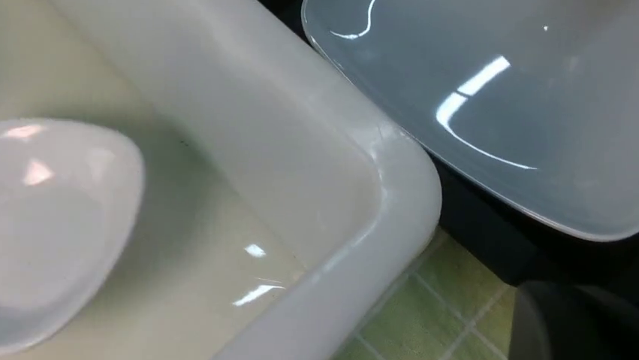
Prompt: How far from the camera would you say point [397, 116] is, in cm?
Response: Approx. 38.4 cm

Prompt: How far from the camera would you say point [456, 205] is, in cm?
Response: Approx. 34.7 cm

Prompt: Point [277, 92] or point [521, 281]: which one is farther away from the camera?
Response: Point [521, 281]

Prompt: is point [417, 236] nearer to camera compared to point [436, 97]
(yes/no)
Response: Yes

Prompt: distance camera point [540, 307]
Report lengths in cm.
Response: Approx. 10.6 cm

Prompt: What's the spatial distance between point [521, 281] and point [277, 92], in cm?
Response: Approx. 15.9 cm

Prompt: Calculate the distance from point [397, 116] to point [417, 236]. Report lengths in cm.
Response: Approx. 16.1 cm

